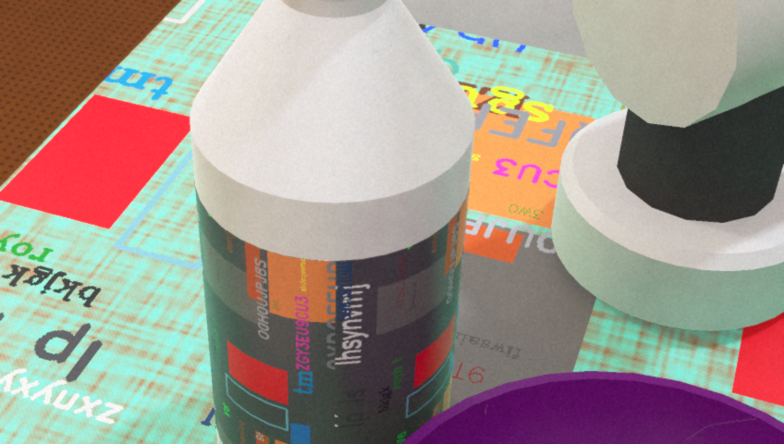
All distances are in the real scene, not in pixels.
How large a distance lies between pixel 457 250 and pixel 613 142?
150 millimetres

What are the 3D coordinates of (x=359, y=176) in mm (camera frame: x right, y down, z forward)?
(-7, -10, 275)

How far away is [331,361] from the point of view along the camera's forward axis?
1.009 ft

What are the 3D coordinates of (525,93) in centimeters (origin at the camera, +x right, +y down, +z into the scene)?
(5.7, -5.5, 52.9)

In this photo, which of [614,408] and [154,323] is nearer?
[614,408]

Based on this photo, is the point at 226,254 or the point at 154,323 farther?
the point at 154,323

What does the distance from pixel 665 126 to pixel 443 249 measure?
4.94 inches

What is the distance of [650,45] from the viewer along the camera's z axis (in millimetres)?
371

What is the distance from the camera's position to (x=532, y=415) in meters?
0.345

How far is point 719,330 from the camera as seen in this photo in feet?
1.381

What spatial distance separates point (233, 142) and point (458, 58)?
281 millimetres

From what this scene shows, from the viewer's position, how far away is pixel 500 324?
42.0 centimetres

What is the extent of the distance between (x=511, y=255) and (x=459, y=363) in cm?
5.9

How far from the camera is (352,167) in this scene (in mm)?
275

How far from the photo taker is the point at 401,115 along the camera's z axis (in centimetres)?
27.8

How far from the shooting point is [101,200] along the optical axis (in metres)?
0.464

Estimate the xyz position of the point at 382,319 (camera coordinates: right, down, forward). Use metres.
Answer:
(-0.002, 0.024, 0.302)

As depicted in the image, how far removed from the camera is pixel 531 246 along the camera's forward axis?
1.482 ft

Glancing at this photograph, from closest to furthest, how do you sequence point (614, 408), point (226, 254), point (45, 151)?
point (226, 254)
point (614, 408)
point (45, 151)

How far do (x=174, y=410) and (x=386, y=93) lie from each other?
15.5 cm

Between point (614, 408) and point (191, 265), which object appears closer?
point (614, 408)

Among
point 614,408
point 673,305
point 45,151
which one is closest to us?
point 614,408

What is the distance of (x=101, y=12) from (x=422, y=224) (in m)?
1.666
